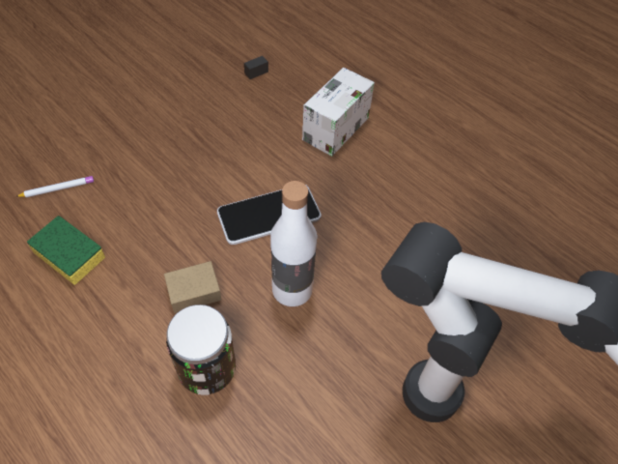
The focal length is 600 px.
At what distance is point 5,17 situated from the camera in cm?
122.9

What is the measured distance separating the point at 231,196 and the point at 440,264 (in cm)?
48.3

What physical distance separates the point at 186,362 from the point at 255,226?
0.291 metres

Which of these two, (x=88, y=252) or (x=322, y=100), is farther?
(x=322, y=100)

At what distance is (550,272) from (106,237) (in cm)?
68.4

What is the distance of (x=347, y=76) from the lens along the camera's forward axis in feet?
3.381

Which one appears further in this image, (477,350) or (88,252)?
(88,252)

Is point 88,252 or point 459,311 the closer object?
point 459,311

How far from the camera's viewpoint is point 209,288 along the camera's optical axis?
0.847 meters

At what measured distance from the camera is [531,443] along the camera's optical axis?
77.3 cm

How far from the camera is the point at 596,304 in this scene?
610 millimetres

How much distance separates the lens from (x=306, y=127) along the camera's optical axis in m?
1.024

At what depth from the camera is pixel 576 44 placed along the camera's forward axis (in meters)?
1.231

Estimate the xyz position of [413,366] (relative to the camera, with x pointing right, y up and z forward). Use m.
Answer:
(0.136, -0.176, 0.790)

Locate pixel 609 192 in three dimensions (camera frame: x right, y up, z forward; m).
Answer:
(0.496, 0.065, 1.013)

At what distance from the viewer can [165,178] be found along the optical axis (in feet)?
3.272

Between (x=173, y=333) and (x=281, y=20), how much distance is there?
2.578ft
